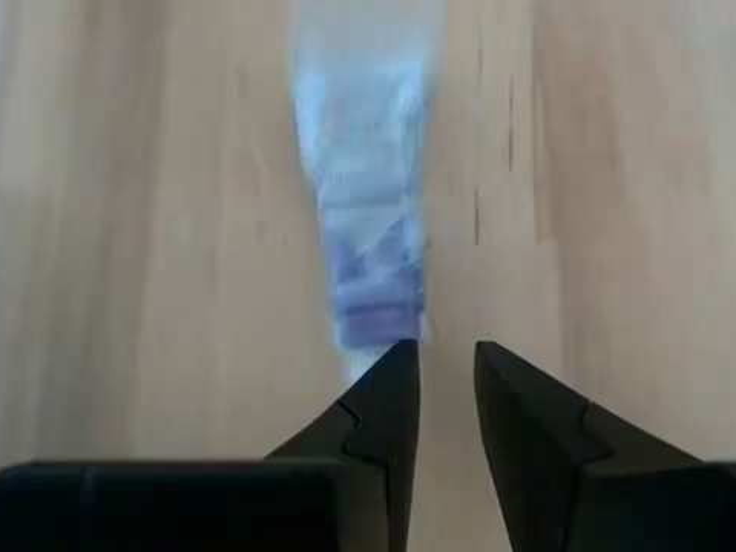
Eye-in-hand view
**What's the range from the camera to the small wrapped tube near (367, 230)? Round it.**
About 0.12 m from the camera.

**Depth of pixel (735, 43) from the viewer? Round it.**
About 0.14 m from the camera.

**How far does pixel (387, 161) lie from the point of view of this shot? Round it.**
That's 0.13 m.

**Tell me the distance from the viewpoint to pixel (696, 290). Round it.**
I'd estimate 0.12 m.

